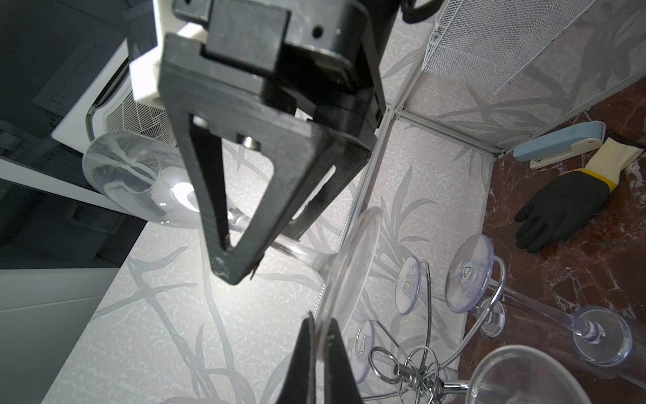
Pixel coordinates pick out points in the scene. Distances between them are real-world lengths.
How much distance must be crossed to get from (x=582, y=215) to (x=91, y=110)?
2.369 metres

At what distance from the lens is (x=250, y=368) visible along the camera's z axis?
1.952 ft

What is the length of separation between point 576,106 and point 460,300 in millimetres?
722

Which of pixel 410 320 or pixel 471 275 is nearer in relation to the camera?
pixel 471 275

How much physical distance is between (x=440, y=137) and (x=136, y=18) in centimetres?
87.8

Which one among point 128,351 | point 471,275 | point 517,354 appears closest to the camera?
point 517,354

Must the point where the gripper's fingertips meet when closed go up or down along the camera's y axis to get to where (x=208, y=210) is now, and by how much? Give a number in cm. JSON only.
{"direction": "up", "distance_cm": 4.7}

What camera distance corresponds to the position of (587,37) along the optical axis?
18.27 inches

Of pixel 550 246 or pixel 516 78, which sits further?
pixel 516 78

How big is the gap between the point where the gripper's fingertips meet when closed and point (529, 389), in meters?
0.128

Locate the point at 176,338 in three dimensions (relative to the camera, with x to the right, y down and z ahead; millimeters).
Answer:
(-385, 339, 599)

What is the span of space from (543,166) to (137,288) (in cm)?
109.2

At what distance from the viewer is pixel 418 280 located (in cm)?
27.8

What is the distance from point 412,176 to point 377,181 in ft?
0.406

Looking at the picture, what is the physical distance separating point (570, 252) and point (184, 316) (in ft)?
2.913

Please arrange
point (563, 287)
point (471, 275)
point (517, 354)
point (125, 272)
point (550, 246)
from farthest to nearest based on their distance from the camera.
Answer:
point (125, 272) → point (550, 246) → point (563, 287) → point (471, 275) → point (517, 354)

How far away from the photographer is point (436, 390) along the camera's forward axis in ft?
0.667

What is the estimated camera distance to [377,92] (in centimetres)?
9.1

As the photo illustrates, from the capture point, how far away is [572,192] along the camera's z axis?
0.436 m

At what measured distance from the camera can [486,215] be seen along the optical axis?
694mm

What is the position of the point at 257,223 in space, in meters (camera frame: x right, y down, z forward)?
(-0.026, 0.008, 0.091)

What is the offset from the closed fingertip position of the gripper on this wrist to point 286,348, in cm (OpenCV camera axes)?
(-9.4, 32.2, 51.9)

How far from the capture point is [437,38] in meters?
0.517

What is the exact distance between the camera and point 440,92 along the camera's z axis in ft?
2.278

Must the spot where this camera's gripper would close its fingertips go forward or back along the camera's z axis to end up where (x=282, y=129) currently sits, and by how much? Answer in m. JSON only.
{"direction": "back", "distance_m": 0.023}

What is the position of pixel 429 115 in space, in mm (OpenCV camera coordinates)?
(372, -276, 781)

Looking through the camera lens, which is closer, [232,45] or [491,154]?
[232,45]
